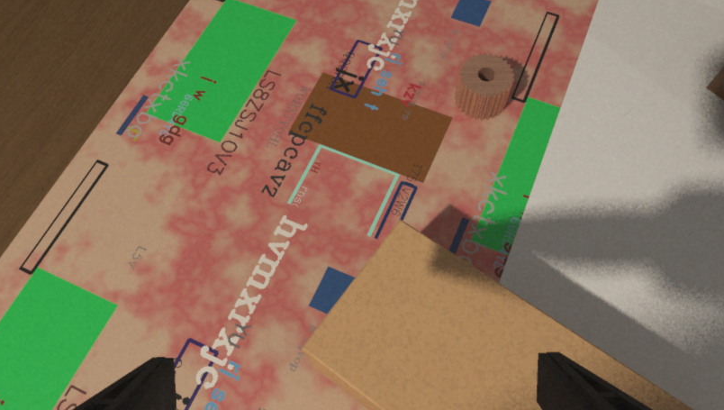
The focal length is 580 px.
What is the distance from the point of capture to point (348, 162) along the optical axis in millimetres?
313

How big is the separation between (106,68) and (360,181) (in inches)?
45.53

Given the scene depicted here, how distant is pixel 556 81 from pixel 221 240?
20.6cm

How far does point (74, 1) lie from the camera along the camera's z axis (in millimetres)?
1363

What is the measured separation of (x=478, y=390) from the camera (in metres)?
0.219

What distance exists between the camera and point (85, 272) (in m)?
0.291

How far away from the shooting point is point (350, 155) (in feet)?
1.033

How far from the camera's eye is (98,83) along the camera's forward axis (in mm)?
1260

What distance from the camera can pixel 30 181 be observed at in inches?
45.74

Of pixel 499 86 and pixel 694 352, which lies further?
pixel 499 86

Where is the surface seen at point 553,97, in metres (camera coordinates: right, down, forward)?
(0.107, -0.060, 0.327)

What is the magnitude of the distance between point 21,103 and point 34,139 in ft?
0.342

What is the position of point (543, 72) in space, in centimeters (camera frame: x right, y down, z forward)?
(10.4, -7.6, 33.4)

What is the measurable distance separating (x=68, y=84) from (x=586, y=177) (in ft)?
4.078

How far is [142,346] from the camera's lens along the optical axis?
274 mm

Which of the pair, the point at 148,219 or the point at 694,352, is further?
the point at 148,219

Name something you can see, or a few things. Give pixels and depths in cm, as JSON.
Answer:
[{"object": "box", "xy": [452, 343], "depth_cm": 22.7}, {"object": "gear", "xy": [484, 86], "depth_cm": 30.5}]

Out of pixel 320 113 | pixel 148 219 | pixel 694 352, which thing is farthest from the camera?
pixel 320 113
